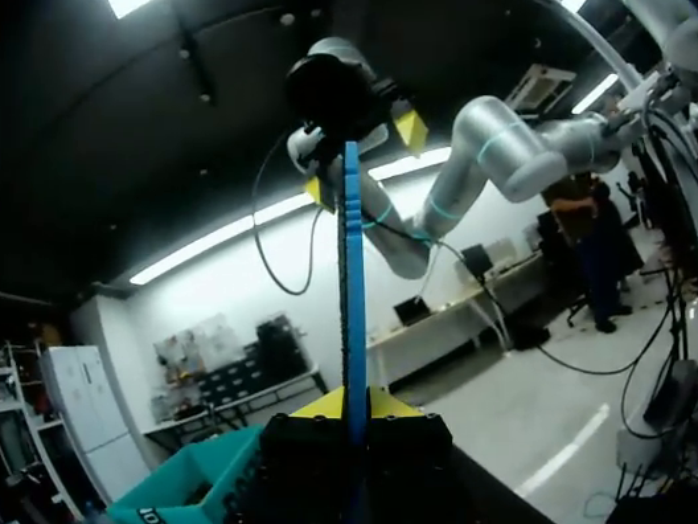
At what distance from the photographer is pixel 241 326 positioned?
3.070 meters

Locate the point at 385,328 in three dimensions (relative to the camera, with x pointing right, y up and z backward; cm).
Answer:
(41.6, -76.5, -312.6)

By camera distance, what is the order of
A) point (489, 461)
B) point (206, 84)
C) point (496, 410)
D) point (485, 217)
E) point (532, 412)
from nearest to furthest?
point (489, 461) < point (532, 412) < point (496, 410) < point (206, 84) < point (485, 217)

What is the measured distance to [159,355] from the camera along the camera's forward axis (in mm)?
2907

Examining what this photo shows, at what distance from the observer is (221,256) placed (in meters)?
3.286

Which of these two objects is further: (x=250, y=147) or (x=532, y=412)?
(x=250, y=147)

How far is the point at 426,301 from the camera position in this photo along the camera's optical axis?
3.254 m

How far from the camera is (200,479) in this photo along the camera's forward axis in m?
0.538

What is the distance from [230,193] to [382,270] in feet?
6.690

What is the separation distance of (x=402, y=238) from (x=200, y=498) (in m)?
0.888

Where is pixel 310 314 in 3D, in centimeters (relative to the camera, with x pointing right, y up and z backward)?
(-45.0, -59.5, -314.6)

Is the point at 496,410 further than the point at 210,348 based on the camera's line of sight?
No

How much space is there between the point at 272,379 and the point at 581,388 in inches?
106.11

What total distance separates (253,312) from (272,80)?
2.528 meters

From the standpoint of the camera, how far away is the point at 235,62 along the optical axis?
5.789ft

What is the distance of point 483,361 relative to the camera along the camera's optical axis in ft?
8.628

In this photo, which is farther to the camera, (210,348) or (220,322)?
(220,322)

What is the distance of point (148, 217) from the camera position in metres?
2.893

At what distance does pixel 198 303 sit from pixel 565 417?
12.346 ft

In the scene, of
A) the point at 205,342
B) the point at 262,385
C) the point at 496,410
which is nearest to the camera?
the point at 496,410

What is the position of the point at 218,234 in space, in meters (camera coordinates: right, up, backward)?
(-1.451, 0.320, -2.874)

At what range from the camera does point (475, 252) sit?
312.9 cm

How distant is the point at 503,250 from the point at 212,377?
3987mm
